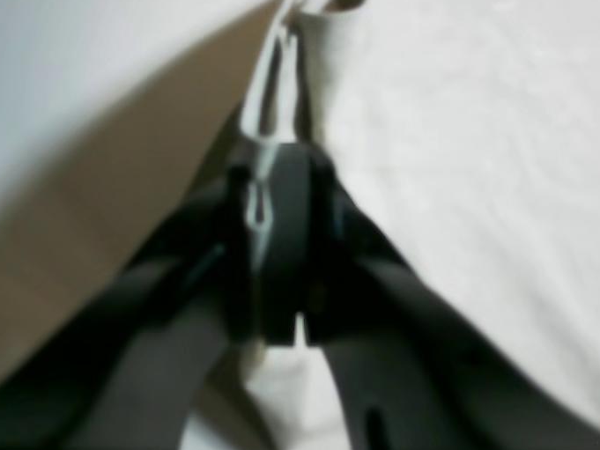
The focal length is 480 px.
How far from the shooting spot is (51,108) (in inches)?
6.12

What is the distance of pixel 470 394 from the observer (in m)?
0.060

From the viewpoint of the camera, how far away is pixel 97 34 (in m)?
0.163

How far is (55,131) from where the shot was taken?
155mm

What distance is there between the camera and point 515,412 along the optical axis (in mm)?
58

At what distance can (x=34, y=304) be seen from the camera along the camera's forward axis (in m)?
0.148
